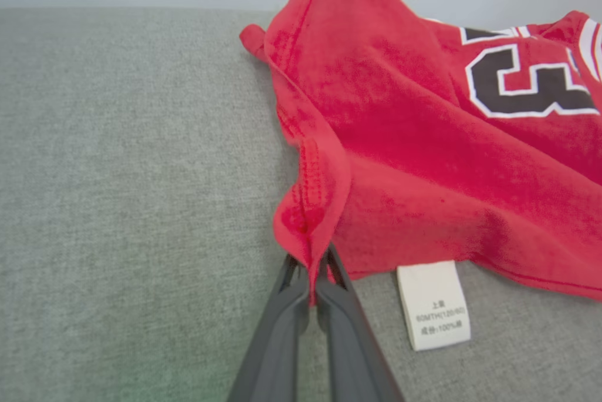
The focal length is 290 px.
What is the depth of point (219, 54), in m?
0.175
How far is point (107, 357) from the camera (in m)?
0.085
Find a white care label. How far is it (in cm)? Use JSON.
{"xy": [435, 304], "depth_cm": 10.8}
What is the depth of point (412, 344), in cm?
10.1
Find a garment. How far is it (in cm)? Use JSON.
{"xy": [484, 160], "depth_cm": 13.5}
